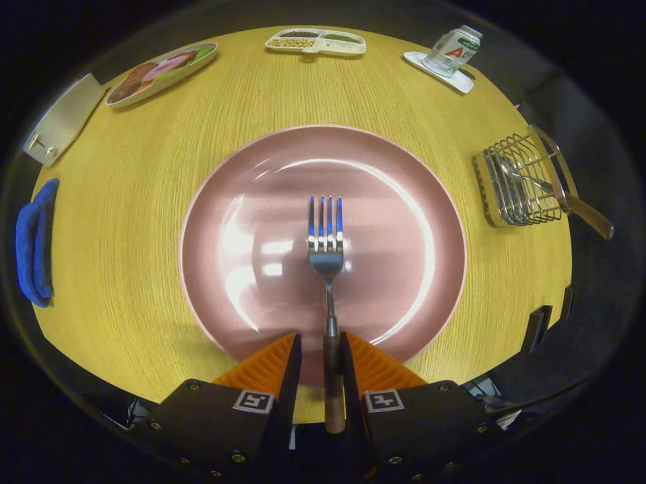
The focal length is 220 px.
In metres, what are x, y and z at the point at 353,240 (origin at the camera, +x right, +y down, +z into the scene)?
(0.022, -0.001, 0.158)

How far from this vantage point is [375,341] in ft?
0.48

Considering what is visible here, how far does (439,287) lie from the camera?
0.15 m

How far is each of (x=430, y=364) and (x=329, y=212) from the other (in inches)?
7.28

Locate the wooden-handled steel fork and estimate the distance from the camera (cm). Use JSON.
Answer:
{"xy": [326, 255], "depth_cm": 14.8}

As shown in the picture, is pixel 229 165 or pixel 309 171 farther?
pixel 309 171

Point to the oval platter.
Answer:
(161, 72)

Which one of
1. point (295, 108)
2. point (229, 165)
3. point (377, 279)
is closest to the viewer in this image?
point (229, 165)

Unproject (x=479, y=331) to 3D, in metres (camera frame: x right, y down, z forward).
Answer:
(0.168, 0.108, 0.174)

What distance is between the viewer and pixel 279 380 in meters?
0.08

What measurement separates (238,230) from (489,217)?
9.76 inches

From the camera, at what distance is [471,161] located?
20.3 cm

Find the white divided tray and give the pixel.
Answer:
(315, 42)

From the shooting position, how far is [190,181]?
15.5cm

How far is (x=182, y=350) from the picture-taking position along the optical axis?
0.13 m

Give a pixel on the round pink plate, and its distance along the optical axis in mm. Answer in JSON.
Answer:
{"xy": [225, 201], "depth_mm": 141}

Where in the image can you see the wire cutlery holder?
[518,181]

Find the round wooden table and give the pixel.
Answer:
(124, 235)

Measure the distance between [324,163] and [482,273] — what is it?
0.20 meters

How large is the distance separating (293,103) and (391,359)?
25.6 centimetres

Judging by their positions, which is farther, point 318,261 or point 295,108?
point 295,108

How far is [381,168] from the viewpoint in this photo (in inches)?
6.40

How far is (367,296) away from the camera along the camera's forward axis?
152 mm
